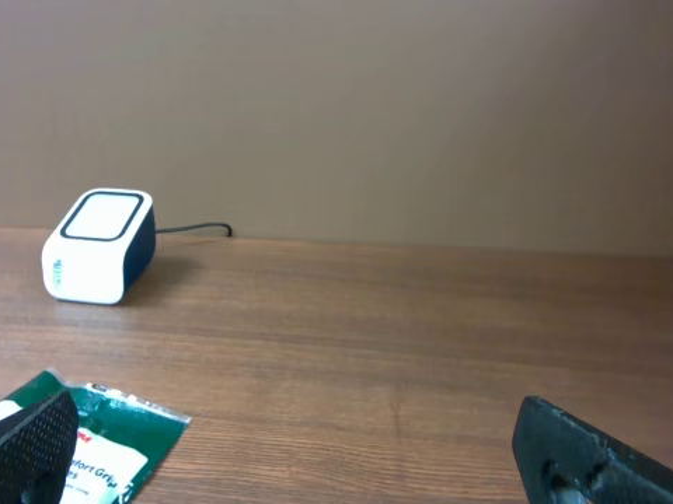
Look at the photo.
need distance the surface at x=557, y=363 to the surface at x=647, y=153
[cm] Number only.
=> 34.4
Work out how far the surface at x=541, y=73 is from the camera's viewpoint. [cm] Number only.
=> 55.6
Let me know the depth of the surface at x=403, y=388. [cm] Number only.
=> 37.8
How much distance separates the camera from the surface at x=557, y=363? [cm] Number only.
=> 42.6
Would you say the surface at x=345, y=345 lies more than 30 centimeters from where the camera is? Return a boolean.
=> True
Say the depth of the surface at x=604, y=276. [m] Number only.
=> 0.598
